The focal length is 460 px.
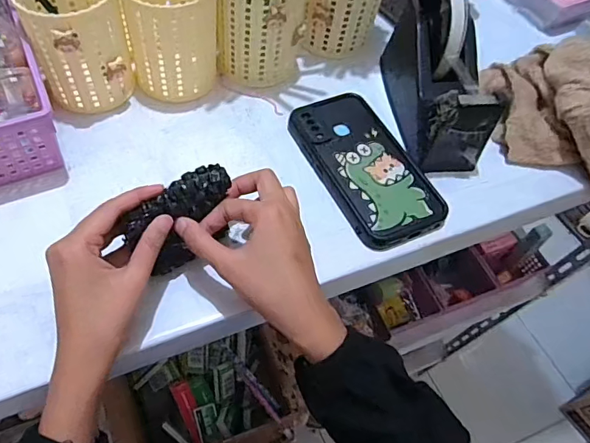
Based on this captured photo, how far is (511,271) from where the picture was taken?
935mm

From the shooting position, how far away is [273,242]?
0.306m

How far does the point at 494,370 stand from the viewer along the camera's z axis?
1684mm

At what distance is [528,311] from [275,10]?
147.8cm

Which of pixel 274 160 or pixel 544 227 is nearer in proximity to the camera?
pixel 274 160

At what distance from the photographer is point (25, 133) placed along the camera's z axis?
34.8 cm

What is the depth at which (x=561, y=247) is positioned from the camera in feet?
2.908

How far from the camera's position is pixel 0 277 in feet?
1.097

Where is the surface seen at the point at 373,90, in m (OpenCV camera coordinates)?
(0.077, -0.132, 0.495)

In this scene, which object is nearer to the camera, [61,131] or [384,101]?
[61,131]

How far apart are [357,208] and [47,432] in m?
0.283

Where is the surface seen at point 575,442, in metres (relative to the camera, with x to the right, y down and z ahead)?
(0.837, 0.669, 1.427)

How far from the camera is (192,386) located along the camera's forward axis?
1.923ft

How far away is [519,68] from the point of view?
49.7cm

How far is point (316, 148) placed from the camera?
1.415 ft

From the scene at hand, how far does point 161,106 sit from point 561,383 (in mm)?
1576

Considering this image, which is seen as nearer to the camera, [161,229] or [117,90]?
[161,229]

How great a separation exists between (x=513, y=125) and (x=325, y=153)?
6.98 inches

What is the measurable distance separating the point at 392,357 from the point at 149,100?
1.081 feet

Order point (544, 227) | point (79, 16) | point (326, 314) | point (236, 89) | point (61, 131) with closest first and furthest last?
point (326, 314) < point (79, 16) < point (61, 131) < point (236, 89) < point (544, 227)

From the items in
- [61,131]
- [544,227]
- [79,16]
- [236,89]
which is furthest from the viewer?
[544,227]

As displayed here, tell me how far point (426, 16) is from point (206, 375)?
1.567 ft

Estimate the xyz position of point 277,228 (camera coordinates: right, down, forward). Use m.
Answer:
(-0.014, 0.005, 0.312)
